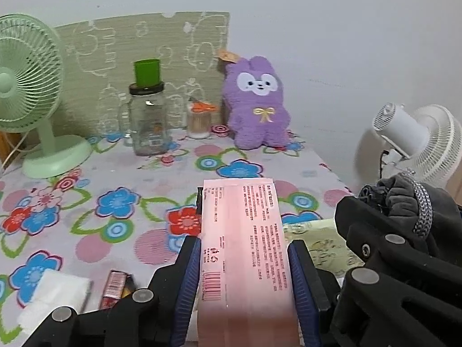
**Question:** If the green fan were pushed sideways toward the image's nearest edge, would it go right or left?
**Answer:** left

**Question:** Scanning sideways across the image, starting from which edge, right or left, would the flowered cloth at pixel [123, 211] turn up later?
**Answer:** right

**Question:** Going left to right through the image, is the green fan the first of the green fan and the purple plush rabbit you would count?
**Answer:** yes

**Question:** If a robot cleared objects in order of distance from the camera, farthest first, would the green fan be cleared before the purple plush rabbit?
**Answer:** no

